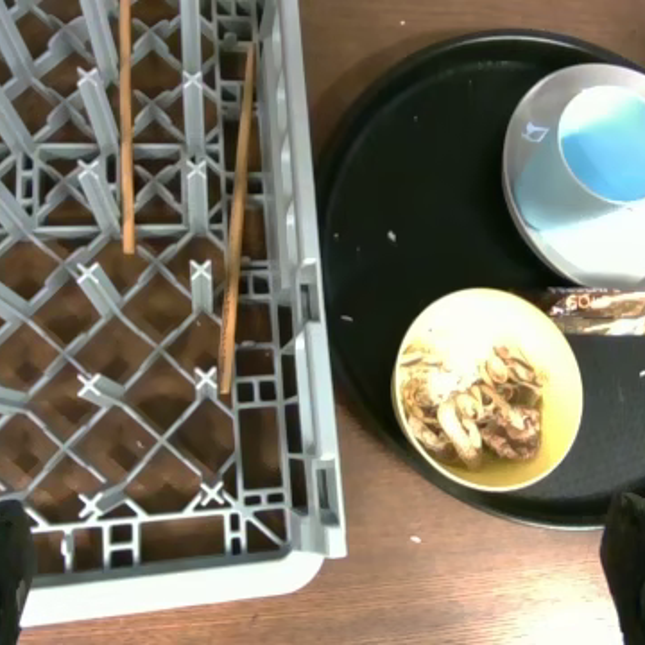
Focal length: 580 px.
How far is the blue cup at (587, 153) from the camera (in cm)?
35.7
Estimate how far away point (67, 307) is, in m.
0.357
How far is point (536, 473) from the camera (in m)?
0.346
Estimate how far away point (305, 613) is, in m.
0.351
